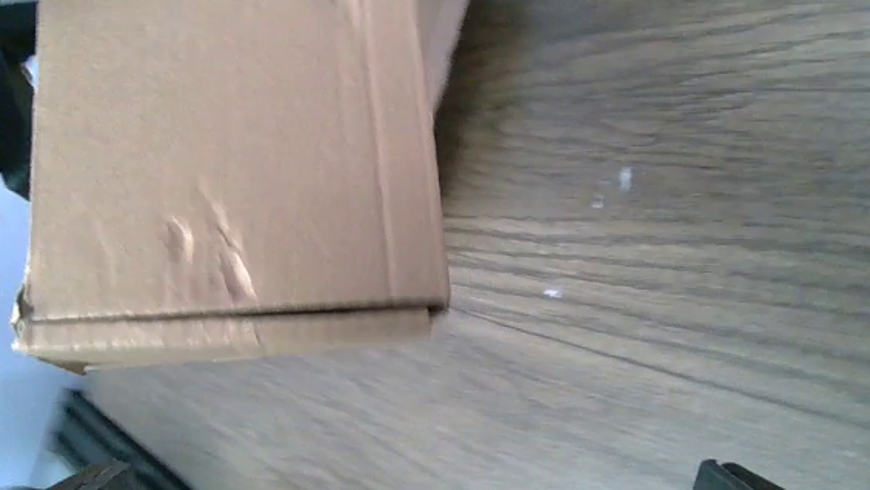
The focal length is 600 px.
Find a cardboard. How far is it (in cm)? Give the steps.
Position in the image: (234, 179)
Opposite edges: (34, 140), (431, 140)
Apparent size = 431 − 34 = 397 px
Actual size ≈ 9.0 cm
Distance = focal length × actual size ÷ apparent size = 600 × 9.0 ÷ 397 = 13.6 cm
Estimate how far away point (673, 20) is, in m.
0.286
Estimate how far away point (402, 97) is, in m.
0.148
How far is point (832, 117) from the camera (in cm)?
23.3
